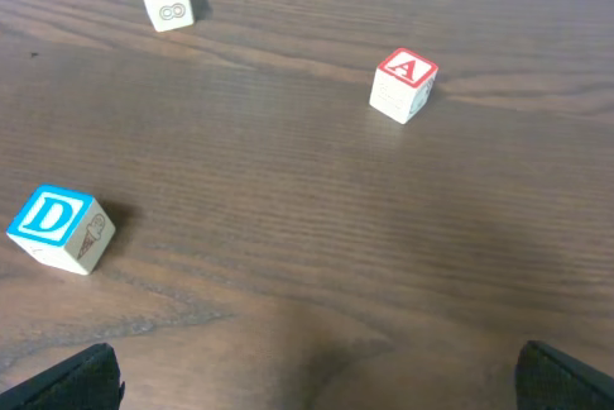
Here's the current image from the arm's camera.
1. What is the forward (approach-axis) distance from the jaw tips to the cube seen at (60,228)? Tell me briefly.
9.9 centimetres.
2. For alignment with the cube seen at (60,228), what lateral step should the arm take? Tell me briefly.
Probably 11.7 centimetres to the left.
